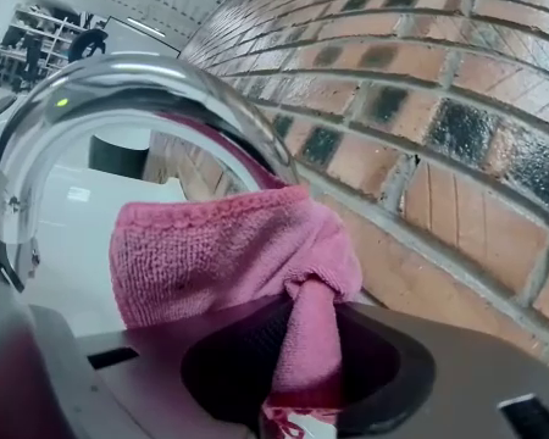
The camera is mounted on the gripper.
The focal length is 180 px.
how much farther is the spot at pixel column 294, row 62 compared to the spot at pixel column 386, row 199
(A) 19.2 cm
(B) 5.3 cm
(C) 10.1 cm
(C) 10.1 cm
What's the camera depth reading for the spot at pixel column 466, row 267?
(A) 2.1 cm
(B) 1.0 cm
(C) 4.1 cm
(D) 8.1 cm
(D) 8.1 cm
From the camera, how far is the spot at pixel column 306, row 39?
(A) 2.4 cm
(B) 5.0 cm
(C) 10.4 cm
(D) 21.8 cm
(D) 21.8 cm
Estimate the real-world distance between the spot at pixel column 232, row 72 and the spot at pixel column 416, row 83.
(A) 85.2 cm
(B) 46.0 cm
(B) 46.0 cm
